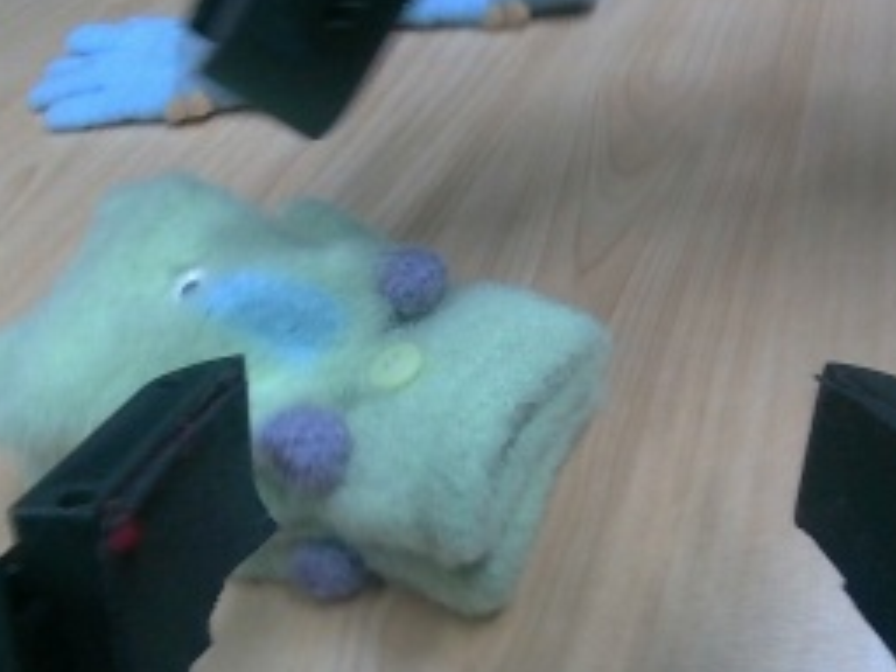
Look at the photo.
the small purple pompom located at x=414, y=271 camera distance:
14.8 cm.
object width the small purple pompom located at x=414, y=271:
1.3 cm.
